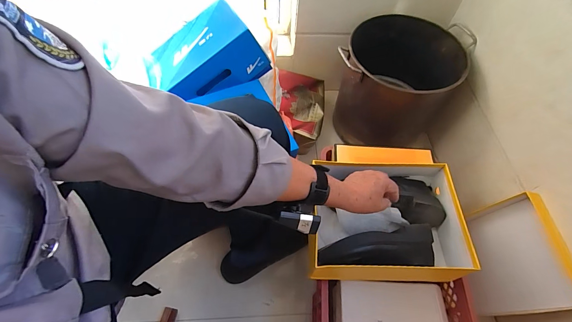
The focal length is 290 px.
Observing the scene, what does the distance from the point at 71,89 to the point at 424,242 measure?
0.584 meters

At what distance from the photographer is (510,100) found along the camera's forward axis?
723mm

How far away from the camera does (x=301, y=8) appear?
2.950ft

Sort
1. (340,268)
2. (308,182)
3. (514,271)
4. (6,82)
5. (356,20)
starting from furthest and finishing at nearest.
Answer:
(356,20) → (514,271) → (340,268) → (308,182) → (6,82)

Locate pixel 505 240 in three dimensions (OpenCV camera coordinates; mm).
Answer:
(522, 189, 690)

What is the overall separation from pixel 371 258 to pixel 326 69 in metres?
0.692

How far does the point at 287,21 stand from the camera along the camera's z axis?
1.062 m

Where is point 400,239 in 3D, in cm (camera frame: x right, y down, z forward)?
(21.9, 15.0, 55.6)

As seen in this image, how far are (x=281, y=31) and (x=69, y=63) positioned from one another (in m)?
0.976

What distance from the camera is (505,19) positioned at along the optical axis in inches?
28.88

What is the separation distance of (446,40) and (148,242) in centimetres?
96.0

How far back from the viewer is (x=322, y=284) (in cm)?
66.6

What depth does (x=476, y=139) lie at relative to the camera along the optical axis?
0.837 metres

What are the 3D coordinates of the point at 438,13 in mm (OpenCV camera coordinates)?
(465, -452, 888)

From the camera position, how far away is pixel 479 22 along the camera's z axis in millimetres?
815

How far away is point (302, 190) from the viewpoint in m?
0.401

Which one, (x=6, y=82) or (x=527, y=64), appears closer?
(x=6, y=82)

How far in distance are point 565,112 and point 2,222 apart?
0.854 metres

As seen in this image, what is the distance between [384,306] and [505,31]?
0.742m

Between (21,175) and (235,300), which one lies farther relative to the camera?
(235,300)

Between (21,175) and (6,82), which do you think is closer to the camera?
(6,82)

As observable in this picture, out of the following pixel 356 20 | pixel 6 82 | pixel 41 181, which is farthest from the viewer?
pixel 356 20

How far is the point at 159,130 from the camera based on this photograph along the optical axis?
24.4cm
